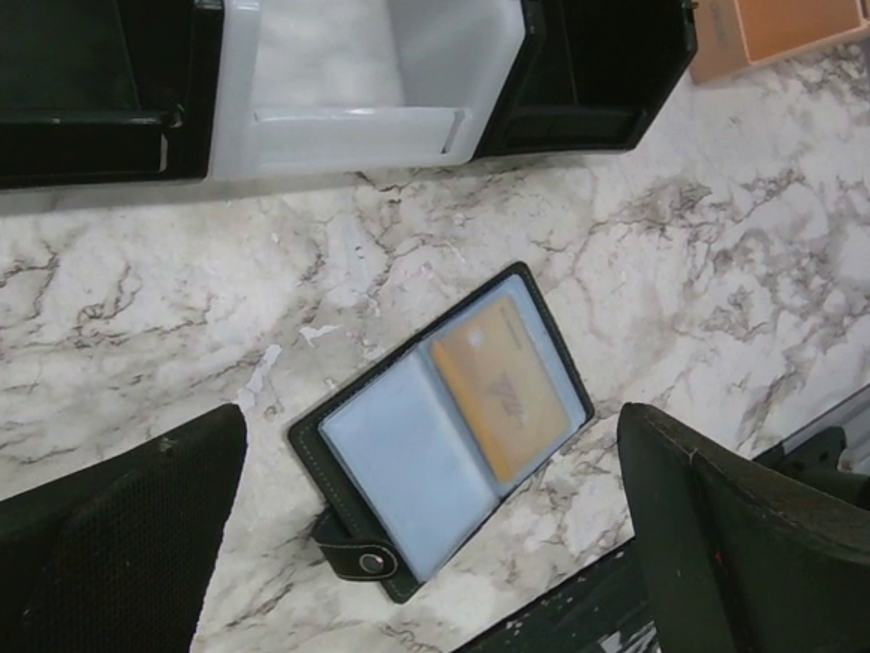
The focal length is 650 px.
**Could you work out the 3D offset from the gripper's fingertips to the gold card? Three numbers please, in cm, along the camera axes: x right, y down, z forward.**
2.1, -0.4, 18.5

